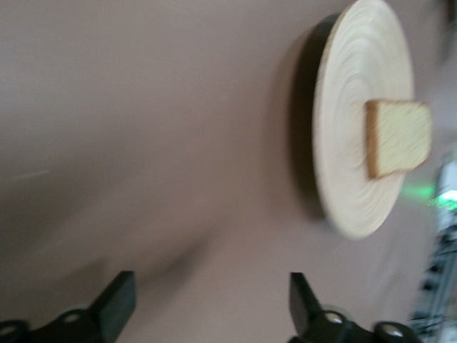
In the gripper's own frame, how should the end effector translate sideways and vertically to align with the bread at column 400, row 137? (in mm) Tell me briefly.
Go 272 millimetres right and 96 millimetres up.

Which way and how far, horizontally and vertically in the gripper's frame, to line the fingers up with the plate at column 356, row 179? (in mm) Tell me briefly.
Move the gripper 188 millimetres right and 36 millimetres up.

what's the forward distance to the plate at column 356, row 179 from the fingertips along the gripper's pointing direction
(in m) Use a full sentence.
In the gripper's forward direction, the gap from the tips to the plate at column 356, row 179 measures 0.231 metres.

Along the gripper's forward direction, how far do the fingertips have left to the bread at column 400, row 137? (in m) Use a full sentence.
Projected onto the approach axis, the distance from the fingertips to the bread at column 400, row 137 comes to 0.270 metres.

